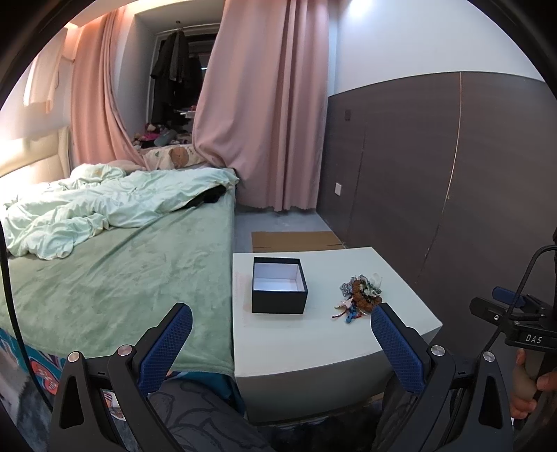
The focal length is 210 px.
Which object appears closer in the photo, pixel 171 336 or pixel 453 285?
pixel 171 336

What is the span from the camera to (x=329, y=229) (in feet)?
6.11

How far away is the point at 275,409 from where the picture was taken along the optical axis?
0.40 metres

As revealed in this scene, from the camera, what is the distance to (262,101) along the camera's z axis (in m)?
1.51

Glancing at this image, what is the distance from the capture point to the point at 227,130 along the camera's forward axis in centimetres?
156.9

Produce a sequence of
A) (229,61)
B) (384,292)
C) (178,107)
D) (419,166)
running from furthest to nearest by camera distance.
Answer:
(178,107) → (229,61) → (419,166) → (384,292)

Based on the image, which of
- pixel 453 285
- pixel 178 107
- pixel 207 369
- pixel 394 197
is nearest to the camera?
pixel 207 369

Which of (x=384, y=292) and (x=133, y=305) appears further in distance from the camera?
(x=384, y=292)

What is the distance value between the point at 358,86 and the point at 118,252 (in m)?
1.76

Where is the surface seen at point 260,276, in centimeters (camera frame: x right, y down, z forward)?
(-4.5, 8.3, 50.5)

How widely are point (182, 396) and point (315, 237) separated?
1.57m

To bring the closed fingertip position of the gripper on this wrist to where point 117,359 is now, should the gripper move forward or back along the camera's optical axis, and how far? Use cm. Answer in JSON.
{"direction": "back", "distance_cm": 7.6}

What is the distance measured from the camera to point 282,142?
1697mm

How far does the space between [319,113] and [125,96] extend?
200.3 centimetres

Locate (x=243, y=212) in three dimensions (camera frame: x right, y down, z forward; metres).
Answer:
(-0.361, -0.287, 2.075)

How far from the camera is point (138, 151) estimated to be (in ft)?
5.16

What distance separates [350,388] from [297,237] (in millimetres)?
1345

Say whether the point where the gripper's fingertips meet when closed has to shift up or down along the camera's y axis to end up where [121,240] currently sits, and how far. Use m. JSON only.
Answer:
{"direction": "up", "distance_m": 0.038}

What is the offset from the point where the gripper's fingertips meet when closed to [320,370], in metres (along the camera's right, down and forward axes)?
(0.068, 0.181, 0.179)

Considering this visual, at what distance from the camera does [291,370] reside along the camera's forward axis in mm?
297

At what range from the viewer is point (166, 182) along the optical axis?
3.643 feet

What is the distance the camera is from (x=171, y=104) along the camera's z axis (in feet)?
5.64

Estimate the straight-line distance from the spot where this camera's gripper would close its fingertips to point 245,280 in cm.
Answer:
38.0

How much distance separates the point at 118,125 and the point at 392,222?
2322 millimetres

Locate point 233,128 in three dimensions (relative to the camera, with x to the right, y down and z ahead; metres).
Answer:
(-0.389, -0.949, 1.587)

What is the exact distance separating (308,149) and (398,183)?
104.3cm

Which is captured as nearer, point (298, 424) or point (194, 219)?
point (298, 424)
